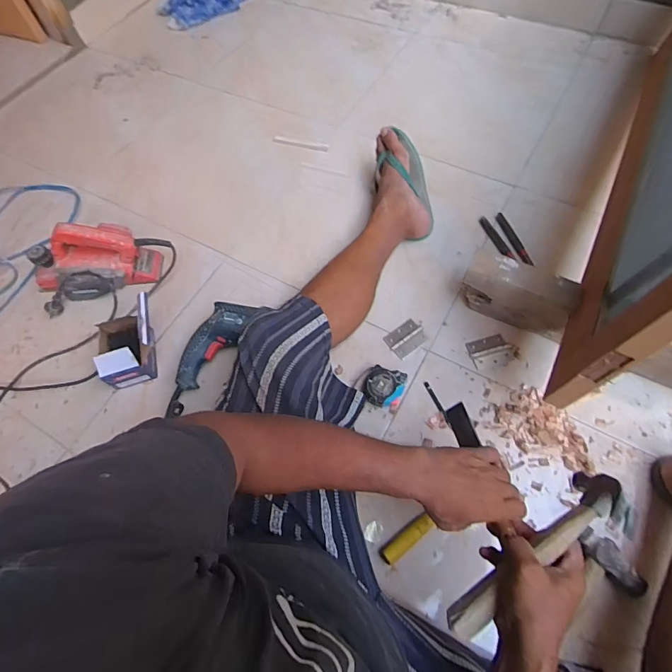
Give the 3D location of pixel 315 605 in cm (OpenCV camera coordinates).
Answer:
(-1.8, 23.7, 35.7)

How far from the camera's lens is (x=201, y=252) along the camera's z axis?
36.31 inches

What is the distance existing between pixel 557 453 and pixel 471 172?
0.692 metres

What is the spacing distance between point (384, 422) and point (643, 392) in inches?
18.47

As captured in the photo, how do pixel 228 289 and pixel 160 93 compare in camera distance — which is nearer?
pixel 228 289

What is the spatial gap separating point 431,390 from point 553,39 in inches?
48.09

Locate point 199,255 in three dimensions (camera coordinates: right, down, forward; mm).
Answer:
(-309, -183, 919)

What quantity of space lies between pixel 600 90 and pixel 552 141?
0.874 feet

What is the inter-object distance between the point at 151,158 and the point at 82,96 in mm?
404

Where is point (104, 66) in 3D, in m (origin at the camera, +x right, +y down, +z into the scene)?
(-0.745, -0.866, 1.309)

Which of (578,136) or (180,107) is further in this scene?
(180,107)

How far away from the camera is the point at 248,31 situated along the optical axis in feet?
4.431

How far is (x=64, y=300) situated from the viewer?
0.874 meters

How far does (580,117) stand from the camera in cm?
108.1

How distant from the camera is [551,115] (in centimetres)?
109.7

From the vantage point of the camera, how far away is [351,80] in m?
1.160

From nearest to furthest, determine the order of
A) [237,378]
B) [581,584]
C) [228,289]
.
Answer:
[581,584] < [237,378] < [228,289]

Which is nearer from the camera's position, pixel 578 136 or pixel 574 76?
pixel 578 136

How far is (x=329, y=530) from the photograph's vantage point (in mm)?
536

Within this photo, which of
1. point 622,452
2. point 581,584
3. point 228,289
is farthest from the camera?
point 228,289

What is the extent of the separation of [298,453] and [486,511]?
0.799 ft

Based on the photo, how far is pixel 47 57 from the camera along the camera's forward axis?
53.09 inches

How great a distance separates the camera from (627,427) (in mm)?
717
